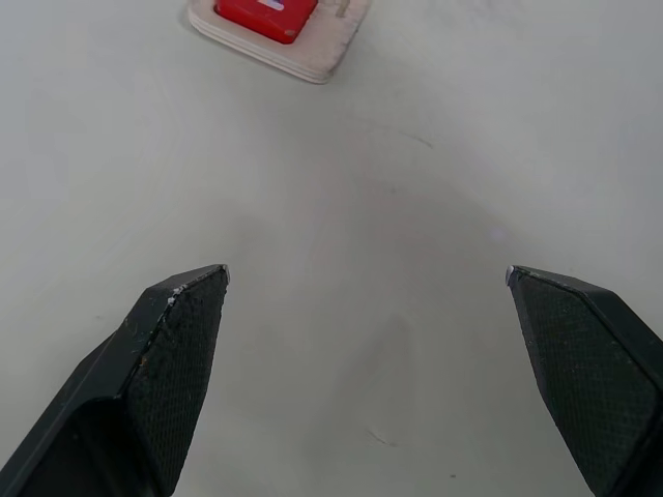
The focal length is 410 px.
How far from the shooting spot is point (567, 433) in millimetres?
75

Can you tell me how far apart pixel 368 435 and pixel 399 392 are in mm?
16

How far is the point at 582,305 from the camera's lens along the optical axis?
72 millimetres

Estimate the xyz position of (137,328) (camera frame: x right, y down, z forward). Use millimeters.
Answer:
(-31, 13, 65)

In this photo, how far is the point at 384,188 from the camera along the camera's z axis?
15.2 centimetres

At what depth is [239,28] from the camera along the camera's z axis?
0.522ft

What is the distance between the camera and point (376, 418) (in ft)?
0.40

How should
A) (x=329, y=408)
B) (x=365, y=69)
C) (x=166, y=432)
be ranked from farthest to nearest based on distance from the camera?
(x=365, y=69) > (x=329, y=408) > (x=166, y=432)

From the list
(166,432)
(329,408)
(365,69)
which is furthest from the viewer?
(365,69)

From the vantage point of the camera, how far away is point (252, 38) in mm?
159

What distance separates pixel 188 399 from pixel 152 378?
0.01 meters

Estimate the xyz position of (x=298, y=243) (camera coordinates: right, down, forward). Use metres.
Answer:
(-0.011, -0.002, 0.137)

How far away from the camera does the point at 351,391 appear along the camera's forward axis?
123 mm

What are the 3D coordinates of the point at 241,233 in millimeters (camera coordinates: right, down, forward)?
(-29, -6, 134)

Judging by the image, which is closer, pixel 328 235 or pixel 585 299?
pixel 585 299

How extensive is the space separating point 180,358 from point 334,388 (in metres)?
0.06

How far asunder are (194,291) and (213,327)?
17 mm

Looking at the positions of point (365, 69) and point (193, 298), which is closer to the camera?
point (193, 298)

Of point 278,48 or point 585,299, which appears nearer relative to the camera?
point 585,299

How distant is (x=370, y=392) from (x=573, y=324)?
6.7 centimetres

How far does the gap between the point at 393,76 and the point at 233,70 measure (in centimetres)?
6.5

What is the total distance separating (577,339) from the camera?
0.07 meters

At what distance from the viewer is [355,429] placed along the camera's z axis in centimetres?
11.9
